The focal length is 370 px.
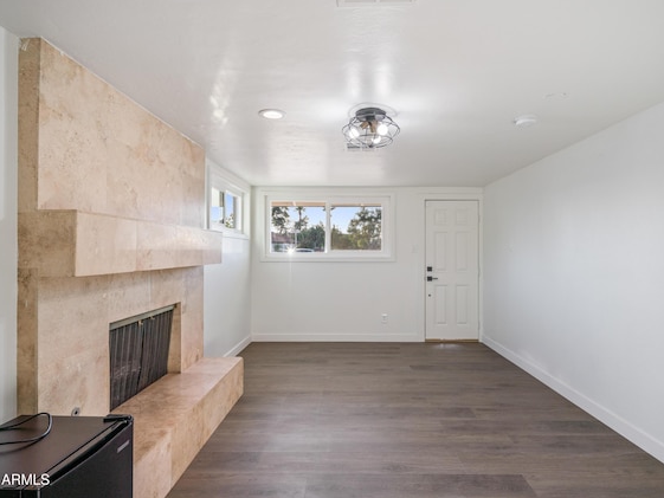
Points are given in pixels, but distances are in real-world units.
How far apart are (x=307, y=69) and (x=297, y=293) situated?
395cm

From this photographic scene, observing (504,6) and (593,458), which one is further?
(593,458)

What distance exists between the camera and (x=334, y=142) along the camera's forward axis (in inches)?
124

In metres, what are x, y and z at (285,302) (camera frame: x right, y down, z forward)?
(-0.67, 0.78, 5.47)

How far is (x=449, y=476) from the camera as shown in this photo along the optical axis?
7.13 feet

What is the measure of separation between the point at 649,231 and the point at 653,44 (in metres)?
1.31

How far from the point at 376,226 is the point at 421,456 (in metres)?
3.60

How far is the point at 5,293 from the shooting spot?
156 centimetres

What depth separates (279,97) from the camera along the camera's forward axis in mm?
2223

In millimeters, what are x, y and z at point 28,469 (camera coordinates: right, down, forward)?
(-919, 669, 1151)

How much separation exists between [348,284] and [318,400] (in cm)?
234

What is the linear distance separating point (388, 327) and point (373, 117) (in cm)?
368

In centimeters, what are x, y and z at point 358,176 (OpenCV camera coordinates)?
(33, -91, 464)

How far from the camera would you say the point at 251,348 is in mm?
5092

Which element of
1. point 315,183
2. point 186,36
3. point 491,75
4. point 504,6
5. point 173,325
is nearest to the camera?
point 504,6

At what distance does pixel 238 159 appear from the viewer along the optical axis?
381cm

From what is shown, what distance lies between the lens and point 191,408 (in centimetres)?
234

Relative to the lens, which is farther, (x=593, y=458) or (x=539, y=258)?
(x=539, y=258)

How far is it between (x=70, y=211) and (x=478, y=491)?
8.11 feet

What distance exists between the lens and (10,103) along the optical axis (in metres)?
1.60

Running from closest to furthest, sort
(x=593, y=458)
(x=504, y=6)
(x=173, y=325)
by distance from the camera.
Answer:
(x=504, y=6) → (x=593, y=458) → (x=173, y=325)

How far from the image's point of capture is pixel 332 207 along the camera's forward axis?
5536mm

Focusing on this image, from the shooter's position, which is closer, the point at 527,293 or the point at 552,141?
the point at 552,141
